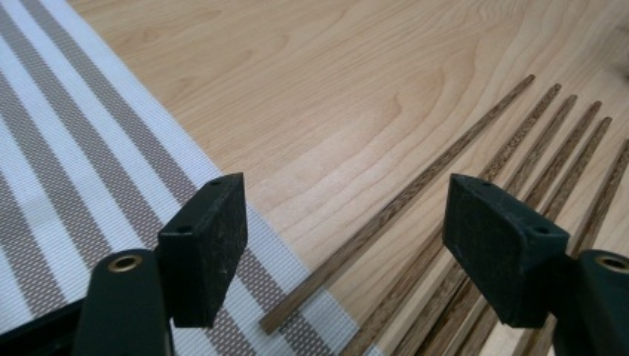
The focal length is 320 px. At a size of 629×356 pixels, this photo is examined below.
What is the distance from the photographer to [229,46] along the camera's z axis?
0.230 metres

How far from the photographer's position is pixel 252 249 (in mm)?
147

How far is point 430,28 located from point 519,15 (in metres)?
0.096

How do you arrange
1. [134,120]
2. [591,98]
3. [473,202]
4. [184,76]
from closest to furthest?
[473,202], [134,120], [184,76], [591,98]

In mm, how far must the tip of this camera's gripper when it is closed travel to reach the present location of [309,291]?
49

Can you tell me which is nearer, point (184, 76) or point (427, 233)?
point (427, 233)

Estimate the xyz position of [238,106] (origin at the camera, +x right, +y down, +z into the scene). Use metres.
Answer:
(-0.047, -0.044, 0.198)

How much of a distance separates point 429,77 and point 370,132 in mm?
73

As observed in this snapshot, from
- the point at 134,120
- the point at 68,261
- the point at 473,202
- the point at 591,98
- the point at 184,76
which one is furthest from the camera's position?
the point at 591,98

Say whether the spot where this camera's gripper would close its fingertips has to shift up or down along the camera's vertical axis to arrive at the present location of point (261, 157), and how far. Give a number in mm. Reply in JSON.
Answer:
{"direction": "up", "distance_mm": 19}

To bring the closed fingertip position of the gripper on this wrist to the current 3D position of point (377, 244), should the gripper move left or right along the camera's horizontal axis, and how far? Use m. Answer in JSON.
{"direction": "right", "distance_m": 0.020}

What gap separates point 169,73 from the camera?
20.9 cm

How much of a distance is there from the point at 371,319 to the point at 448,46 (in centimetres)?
21.7

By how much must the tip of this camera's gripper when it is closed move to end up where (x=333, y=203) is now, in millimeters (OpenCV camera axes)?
(0, 6, 51)

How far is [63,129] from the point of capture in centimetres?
17.7

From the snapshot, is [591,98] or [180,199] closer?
[180,199]

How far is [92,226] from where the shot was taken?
0.147 meters

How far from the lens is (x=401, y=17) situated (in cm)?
27.0

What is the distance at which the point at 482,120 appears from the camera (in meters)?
0.203

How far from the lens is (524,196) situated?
0.575 ft

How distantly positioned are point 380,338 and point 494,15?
0.294m

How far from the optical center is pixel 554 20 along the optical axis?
290 millimetres

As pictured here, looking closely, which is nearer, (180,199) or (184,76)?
(180,199)

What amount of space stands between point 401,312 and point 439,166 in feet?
0.281

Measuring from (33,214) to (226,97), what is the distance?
0.114 meters

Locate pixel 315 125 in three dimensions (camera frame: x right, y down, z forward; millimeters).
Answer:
(0, -32, 193)

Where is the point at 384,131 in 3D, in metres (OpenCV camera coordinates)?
(0.043, -0.029, 0.195)
